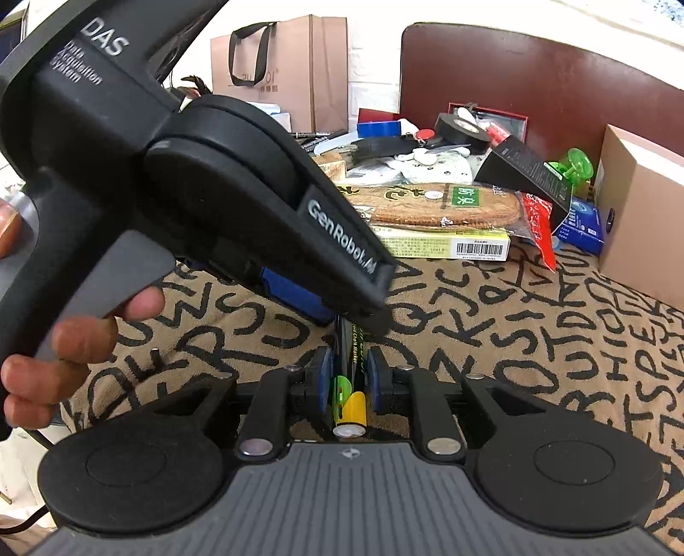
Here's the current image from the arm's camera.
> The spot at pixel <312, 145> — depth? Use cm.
39.0
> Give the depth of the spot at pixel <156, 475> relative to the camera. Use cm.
4.1
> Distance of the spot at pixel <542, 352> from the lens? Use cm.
17.1
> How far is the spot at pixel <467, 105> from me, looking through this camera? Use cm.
43.4
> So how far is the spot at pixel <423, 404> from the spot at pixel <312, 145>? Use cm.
38.2
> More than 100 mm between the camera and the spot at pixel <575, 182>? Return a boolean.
True
